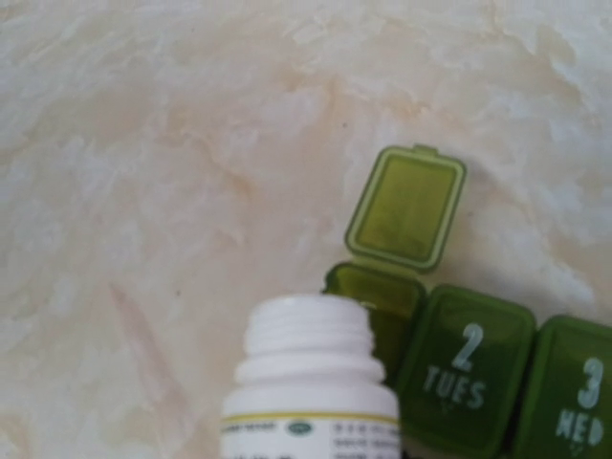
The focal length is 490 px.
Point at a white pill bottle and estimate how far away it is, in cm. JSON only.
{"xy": [311, 399], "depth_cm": 7.6}
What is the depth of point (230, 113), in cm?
21.3
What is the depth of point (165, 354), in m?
0.161
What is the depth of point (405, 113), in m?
0.188
